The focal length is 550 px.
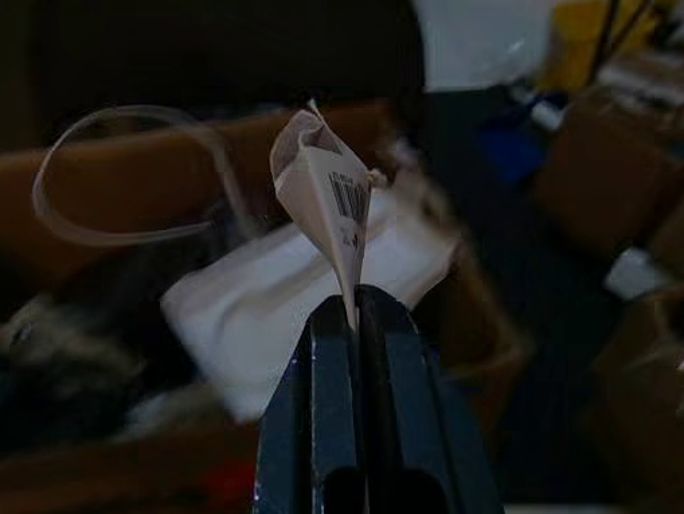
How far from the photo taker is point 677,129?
37.54 inches

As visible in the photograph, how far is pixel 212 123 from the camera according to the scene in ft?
1.785

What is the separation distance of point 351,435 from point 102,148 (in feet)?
1.711

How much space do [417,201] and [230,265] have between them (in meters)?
0.157

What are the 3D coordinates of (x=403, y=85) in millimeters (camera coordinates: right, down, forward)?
(62, -174, 551)

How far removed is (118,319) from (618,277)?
917 mm

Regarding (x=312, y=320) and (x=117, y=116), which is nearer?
(x=312, y=320)

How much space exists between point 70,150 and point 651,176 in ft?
2.998

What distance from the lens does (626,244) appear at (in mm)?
1042

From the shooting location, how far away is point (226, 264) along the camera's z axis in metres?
0.394

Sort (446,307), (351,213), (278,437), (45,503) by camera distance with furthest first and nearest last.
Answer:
(446,307) → (45,503) → (351,213) → (278,437)

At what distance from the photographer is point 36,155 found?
51.0cm

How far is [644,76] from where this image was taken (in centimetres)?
99.1

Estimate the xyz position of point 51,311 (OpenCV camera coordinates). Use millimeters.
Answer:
(-238, 45, 439)

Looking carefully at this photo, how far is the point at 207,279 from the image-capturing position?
388 mm

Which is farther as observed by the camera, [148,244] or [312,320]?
[148,244]

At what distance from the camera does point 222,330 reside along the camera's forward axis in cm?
37.7

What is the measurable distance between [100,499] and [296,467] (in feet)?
1.125

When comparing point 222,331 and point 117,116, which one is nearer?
point 222,331

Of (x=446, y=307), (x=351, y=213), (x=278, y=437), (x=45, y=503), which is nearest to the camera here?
(x=278, y=437)

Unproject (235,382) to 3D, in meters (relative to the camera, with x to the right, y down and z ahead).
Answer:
(-0.069, 0.081, 0.354)

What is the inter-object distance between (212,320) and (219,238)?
0.265ft

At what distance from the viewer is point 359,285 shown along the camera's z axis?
104 millimetres
